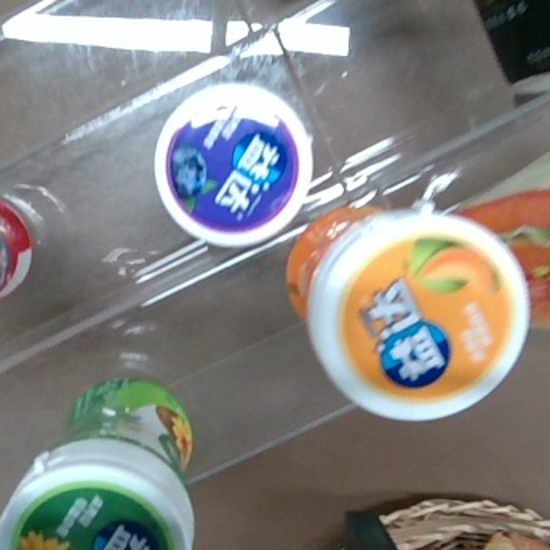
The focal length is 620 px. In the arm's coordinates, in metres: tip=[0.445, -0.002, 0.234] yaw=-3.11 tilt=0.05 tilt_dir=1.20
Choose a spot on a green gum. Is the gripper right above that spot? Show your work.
Green gum: at (96, 536)
Where the gripper would land: (174, 488)
Gap right in the image ≈ -0.021 m
Gap up in the image ≈ -0.011 m
Image right, in the arm's axes = (cos(yaw), sin(yaw)) = (cos(-3.11), sin(-3.11)) = (-1.000, -0.032)
Image up, in the arm's axes = (-sin(yaw), cos(yaw)) = (0.032, -1.000)
Move = gap right · image right + gap up · image up = -0.021 · (-1.000, -0.032) + (-0.011) · (0.032, -1.000) = (0.021, 0.012) m
Goal = tip + move = (0.445, -0.002) + (0.021, 0.012) = (0.466, 0.010) m
Distance to move = √(0.021² + 0.012²) = 0.024 m
Lined up (within 0.02 m)? 0.024 ≥ 0.02, so no
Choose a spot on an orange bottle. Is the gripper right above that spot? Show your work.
Orange bottle: at (419, 310)
Where the gripper would land: (174, 488)
Gap right in the image ≈ 0.064 m
Gap up in the image ≈ 0.050 m
Image right, in the arm's axes = (cos(yaw), sin(yaw)) = (cos(-3.11), sin(-3.11)) = (-1.000, -0.032)
Image up, in the arm's axes = (-sin(yaw), cos(yaw)) = (0.032, -1.000)
Move = gap right · image right + gap up · image up = 0.064 · (-1.000, -0.032) + 0.050 · (0.032, -1.000) = (-0.062, -0.052) m
Goal = tip + move = (0.445, -0.002) + (-0.062, -0.052) = (0.383, -0.054) m
Distance to move = √((-0.062)² + (-0.052)²) = 0.081 m
Lined up (within 0.02 m)? 0.081 ≥ 0.02, so no
